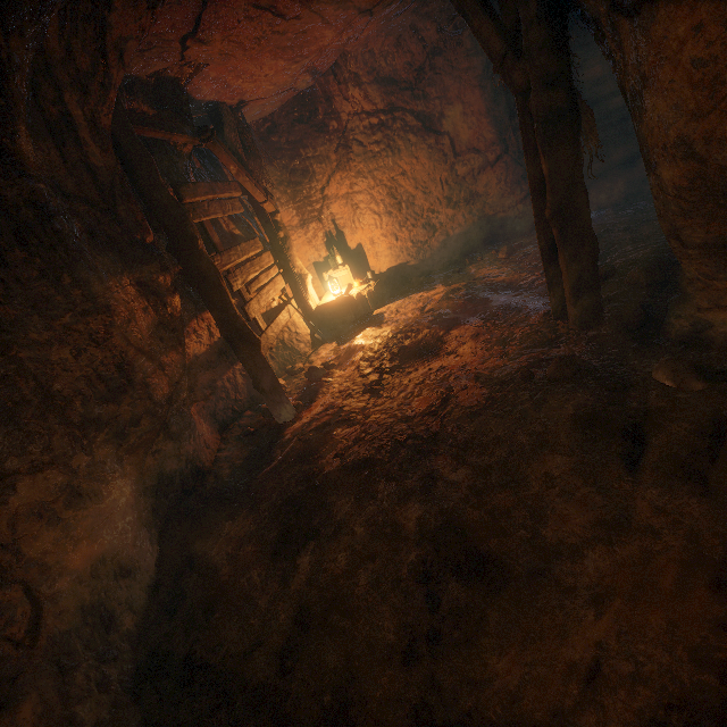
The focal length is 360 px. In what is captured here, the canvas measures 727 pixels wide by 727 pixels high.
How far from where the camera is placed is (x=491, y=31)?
132 inches

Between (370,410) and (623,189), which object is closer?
(370,410)

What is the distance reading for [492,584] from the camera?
232 cm

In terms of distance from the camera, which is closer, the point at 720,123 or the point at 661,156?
the point at 720,123

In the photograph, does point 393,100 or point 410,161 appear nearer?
point 393,100

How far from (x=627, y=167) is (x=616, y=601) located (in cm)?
912

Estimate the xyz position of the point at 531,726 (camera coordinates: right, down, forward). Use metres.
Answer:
(0.78, 1.69, 1.69)

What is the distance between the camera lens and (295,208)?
28.9 feet

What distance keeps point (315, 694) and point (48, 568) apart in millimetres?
2155

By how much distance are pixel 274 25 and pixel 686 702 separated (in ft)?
21.8

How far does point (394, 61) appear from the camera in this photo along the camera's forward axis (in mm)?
7125

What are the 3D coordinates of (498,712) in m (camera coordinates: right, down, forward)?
(0.66, 1.71, 1.78)

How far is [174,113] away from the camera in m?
5.15

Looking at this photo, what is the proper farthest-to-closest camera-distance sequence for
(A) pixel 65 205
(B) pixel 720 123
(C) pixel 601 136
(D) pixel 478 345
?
(C) pixel 601 136 > (D) pixel 478 345 > (A) pixel 65 205 > (B) pixel 720 123

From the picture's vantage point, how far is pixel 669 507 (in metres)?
2.28

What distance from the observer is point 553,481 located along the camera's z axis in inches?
107

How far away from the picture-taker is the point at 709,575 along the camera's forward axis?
1952mm

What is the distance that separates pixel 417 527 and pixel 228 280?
4.24 meters

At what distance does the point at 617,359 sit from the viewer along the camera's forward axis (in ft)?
12.1

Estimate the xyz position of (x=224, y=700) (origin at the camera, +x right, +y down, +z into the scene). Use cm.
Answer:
(-88, 213, 230)

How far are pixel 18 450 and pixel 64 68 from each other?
10.9ft

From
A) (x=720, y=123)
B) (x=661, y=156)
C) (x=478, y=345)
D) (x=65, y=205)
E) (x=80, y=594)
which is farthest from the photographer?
(x=478, y=345)

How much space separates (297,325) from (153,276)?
3249 mm
